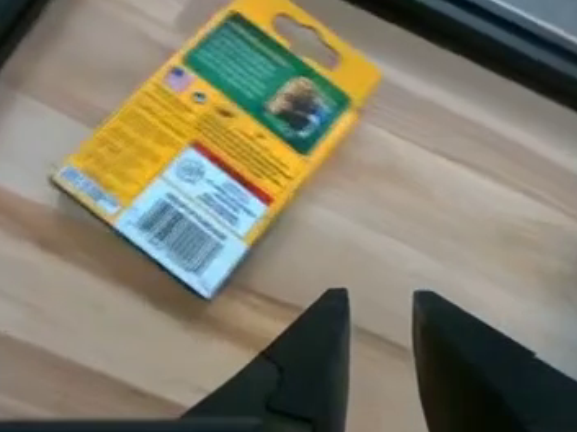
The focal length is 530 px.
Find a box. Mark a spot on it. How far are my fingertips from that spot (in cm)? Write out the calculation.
Where the fingertips would meet: at (382, 310), depth ≈ 11.0 cm
Box: at (195, 162), depth ≈ 19.7 cm
Ahead = object depth − fingertip depth = 19.7 − 11.0 = 8.7 cm
Right of the fingertips ≈ -6.1 cm
Down from the fingertips ≈ -4.0 cm
Distance = √(ahead² + right² + down²) = √(8.7² + (-6.1)² + (-4.0)²) = 11.4 cm
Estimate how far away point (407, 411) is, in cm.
19.7
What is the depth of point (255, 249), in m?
0.200
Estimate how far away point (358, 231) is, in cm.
21.2
